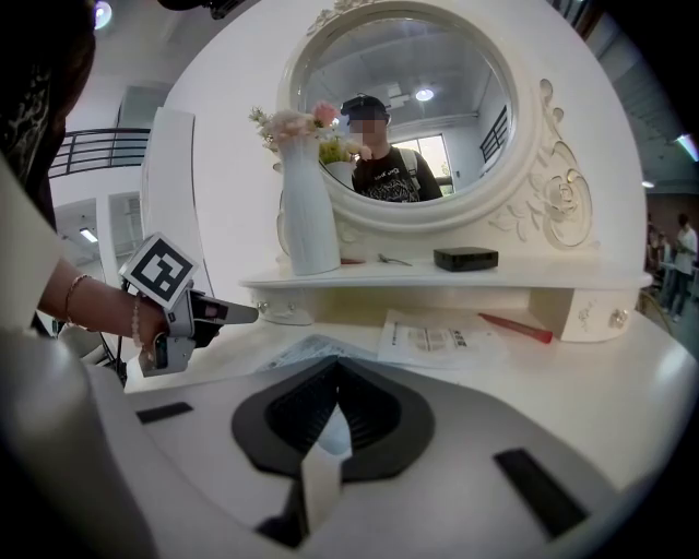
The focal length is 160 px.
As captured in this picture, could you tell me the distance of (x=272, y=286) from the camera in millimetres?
259

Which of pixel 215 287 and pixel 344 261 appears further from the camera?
pixel 215 287

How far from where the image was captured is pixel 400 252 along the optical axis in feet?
0.92

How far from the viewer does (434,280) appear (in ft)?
0.55

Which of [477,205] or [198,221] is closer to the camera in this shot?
[477,205]

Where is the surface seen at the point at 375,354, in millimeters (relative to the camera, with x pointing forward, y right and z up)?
(187, 37, -91)

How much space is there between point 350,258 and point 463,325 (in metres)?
0.23

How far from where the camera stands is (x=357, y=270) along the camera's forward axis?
0.26 meters

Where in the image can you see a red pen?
[514, 325]

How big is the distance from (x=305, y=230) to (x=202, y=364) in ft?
0.88

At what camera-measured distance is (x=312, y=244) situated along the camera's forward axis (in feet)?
0.84

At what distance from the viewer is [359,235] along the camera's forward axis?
1.004 feet

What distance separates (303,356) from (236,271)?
0.54 metres

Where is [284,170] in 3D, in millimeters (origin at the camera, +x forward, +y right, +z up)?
(244, -103, 186)

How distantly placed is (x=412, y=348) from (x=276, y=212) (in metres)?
0.41

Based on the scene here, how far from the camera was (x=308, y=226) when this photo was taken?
0.25m

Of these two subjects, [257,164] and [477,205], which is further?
[257,164]

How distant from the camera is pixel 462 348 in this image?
0.536 feet
